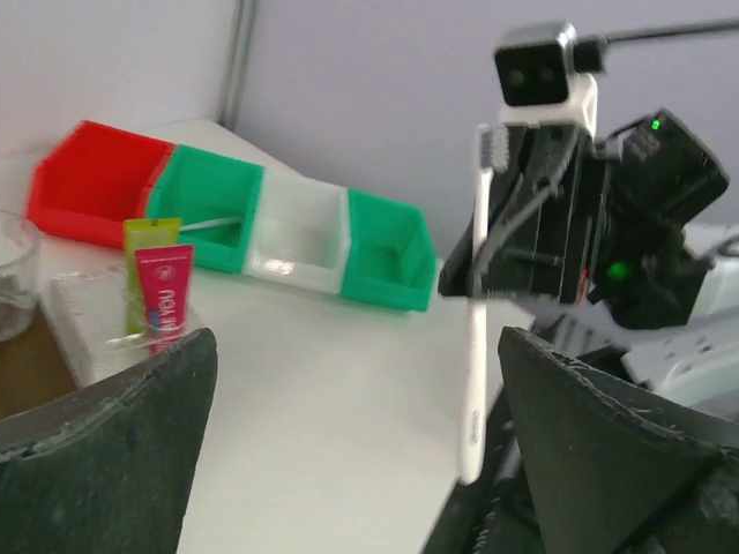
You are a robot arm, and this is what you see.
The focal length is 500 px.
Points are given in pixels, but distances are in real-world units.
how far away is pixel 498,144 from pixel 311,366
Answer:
0.349m
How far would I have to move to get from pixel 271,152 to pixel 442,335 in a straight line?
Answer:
0.527m
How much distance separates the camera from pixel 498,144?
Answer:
0.279m
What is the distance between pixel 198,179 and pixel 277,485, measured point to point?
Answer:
0.443m
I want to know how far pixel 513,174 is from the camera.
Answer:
0.269m
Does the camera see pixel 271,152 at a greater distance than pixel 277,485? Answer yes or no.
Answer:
yes
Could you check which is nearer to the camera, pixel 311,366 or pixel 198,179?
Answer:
pixel 311,366
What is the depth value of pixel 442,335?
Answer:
0.666m
